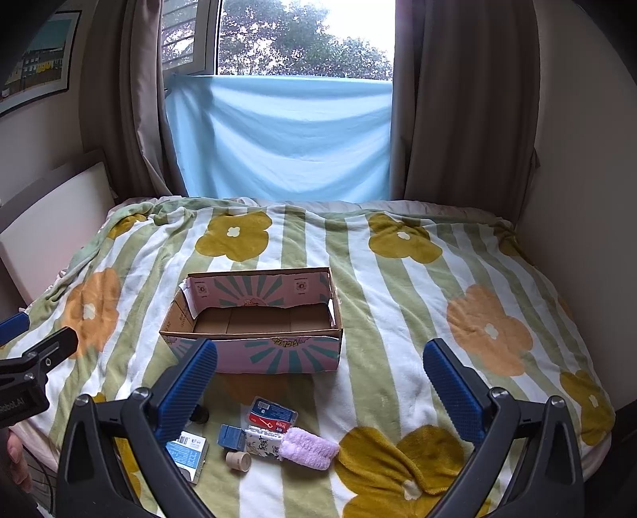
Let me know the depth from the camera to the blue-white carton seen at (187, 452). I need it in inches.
Roughly 9.8 inches from the viewpoint.
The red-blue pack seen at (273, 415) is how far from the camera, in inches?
12.5 inches from the camera.
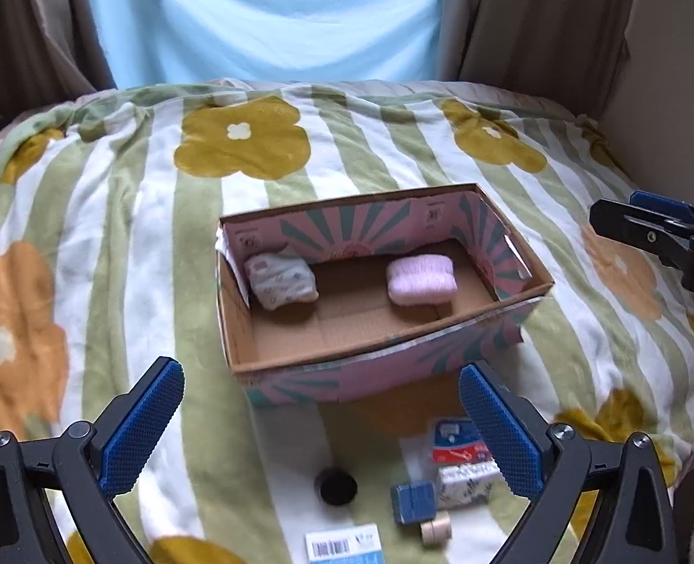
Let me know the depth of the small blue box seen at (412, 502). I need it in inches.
Roughly 10.0 inches from the viewpoint.
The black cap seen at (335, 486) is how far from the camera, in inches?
10.5 inches from the camera.
